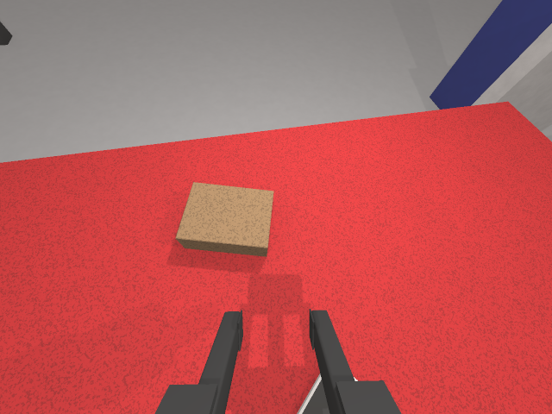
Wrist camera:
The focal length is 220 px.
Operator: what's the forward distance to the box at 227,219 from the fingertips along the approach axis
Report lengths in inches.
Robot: 4.1 inches
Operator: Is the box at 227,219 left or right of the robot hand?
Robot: Left
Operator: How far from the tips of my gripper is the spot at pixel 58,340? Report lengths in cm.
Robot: 23.9 centimetres
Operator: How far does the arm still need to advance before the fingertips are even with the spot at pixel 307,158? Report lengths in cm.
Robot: 22.0 centimetres
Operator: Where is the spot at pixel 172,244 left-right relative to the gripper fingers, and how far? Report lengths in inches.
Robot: Left 5.2 inches
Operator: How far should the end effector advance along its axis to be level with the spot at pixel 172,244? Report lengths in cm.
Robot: 12.2 centimetres
